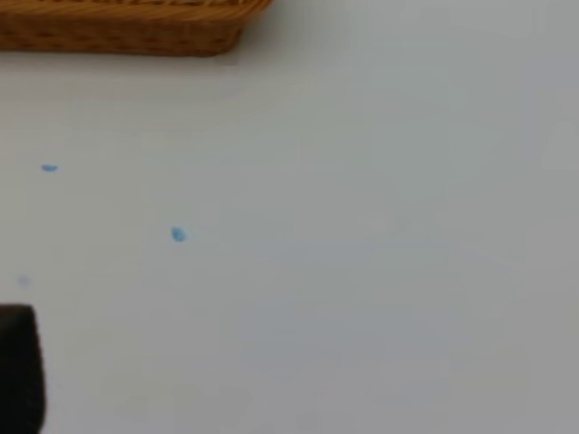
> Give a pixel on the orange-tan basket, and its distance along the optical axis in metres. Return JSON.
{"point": [90, 21], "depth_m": 0.503}
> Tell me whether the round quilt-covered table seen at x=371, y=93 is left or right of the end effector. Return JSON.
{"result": null}
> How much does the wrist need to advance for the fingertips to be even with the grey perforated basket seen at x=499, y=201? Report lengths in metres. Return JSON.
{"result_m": null}
